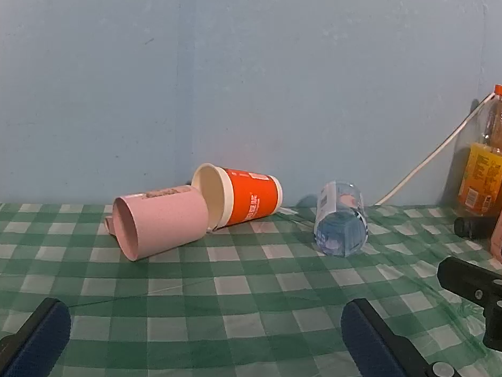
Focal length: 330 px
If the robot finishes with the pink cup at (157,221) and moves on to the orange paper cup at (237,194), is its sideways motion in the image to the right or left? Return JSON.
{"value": "right"}
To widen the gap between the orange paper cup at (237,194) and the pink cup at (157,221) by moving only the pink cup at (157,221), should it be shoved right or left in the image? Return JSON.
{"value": "left"}
